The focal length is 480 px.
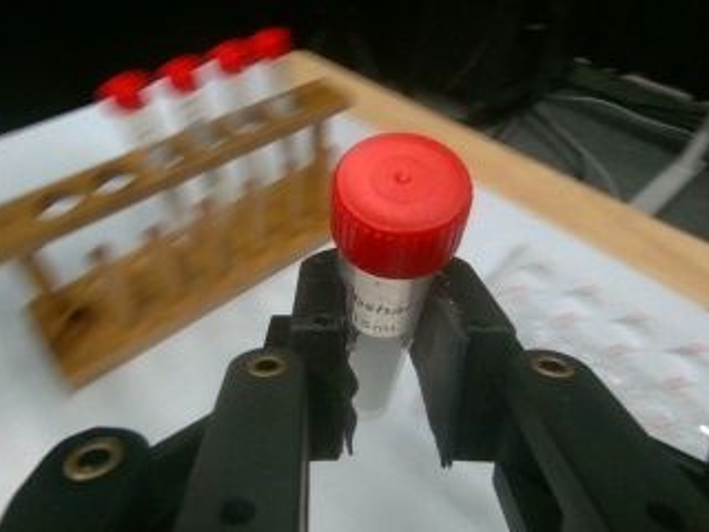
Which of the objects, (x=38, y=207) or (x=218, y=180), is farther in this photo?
(x=218, y=180)

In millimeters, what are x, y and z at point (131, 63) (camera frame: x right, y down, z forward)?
(-434, -395, 914)

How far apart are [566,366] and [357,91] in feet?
1.74

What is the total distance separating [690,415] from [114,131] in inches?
18.94

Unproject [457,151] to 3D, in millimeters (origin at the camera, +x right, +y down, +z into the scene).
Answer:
(101, -112, 479)

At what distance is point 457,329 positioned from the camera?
0.245 ft

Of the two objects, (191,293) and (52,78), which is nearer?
(191,293)

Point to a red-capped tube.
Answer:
(393, 275)

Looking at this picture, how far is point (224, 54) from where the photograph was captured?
0.27 metres

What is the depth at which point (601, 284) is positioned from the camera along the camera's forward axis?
0.34 metres

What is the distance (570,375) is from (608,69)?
2.28 m

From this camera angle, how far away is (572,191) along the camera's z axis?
441mm

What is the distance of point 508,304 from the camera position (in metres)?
0.23

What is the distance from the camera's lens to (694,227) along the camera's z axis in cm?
134.5

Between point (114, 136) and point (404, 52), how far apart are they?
1.23 metres

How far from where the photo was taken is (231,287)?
30.5 centimetres

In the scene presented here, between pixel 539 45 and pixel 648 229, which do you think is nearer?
pixel 648 229

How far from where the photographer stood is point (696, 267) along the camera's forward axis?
38.1 centimetres
